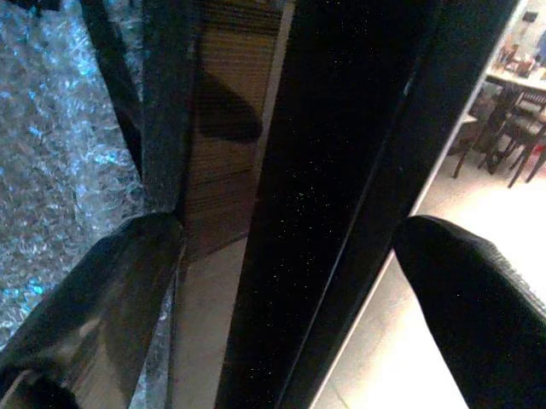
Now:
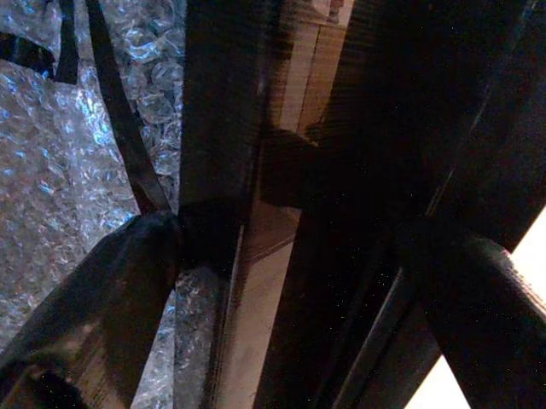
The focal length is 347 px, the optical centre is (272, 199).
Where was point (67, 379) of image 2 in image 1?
on the gripper
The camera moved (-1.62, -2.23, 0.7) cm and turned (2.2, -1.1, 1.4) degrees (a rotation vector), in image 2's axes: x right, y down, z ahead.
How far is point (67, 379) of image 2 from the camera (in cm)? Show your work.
In image 1: it moves with the camera, so can't triangulate
Depth by eye ≈ 5.1 cm
